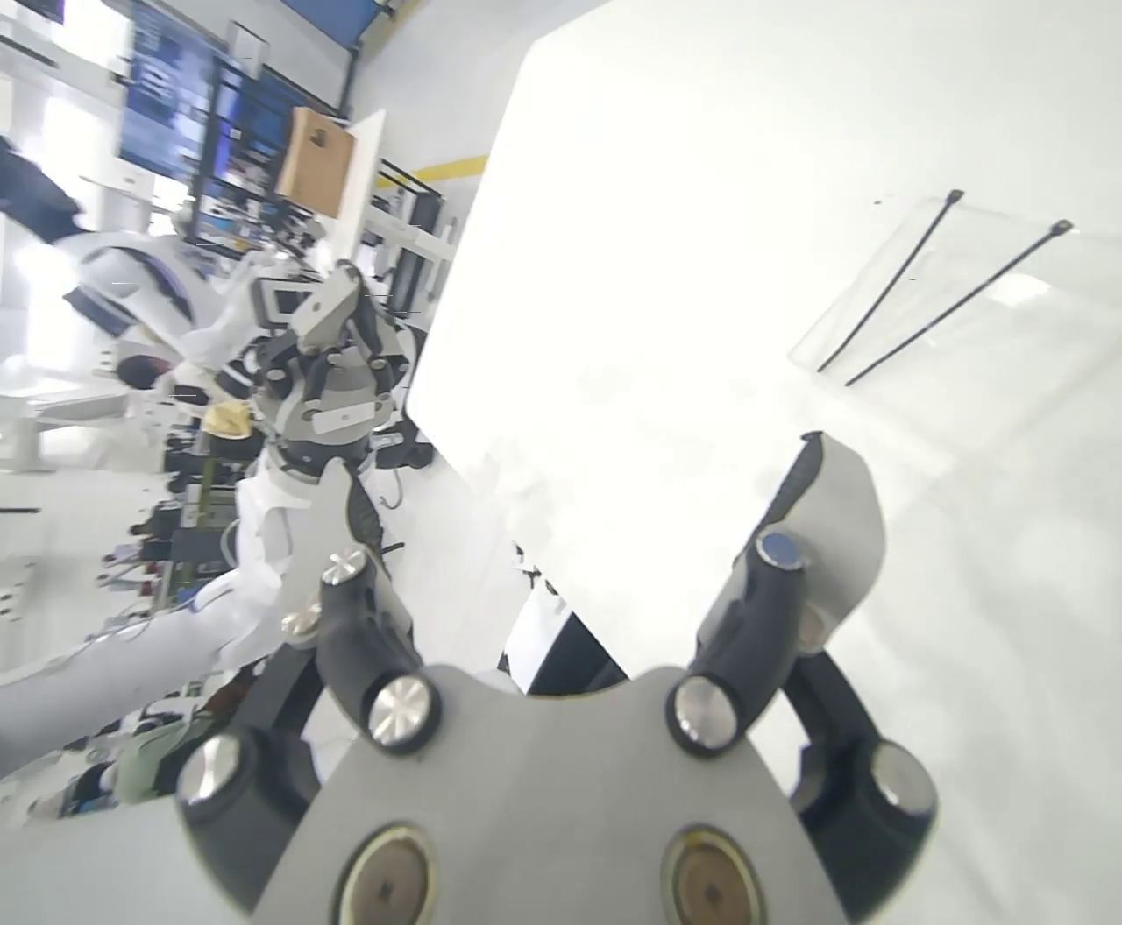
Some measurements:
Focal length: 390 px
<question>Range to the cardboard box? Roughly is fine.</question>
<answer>1.4 m from the camera.</answer>
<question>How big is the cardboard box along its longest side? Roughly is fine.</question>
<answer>Roughly 0.3 m at its longest.</answer>
